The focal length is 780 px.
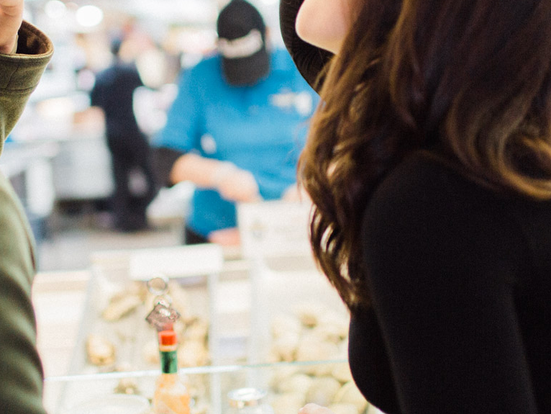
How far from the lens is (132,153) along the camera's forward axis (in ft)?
26.7

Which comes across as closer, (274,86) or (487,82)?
(487,82)

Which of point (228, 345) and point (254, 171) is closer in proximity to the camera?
point (228, 345)

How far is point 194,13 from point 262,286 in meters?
16.3

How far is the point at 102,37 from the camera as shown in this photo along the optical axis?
42.1 ft

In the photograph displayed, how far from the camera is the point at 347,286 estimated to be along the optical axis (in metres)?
1.03

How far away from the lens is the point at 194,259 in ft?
7.98

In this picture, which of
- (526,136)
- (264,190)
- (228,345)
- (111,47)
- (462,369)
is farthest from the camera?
(111,47)

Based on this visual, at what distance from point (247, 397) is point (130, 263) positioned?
3.09 ft

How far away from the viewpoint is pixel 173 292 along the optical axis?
2.37 m

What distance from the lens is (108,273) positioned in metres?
2.49

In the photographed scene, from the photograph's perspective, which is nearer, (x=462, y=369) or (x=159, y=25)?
(x=462, y=369)

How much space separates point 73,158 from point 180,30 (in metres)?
9.21

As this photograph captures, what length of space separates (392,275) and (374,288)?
37 mm

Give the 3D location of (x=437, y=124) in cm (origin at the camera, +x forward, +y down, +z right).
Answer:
(92, -10, 19)

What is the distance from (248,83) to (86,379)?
6.17 feet

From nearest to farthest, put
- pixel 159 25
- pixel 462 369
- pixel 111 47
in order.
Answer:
pixel 462 369
pixel 111 47
pixel 159 25

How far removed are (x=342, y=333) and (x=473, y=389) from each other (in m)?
1.38

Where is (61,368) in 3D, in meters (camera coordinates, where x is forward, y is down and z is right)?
(2.26, 0.47, -0.63)

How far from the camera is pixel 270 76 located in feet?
11.3

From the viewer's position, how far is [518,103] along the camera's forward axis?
94 cm

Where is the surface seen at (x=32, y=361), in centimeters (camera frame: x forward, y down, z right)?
(71, 14, -22)

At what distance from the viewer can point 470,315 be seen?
81 cm
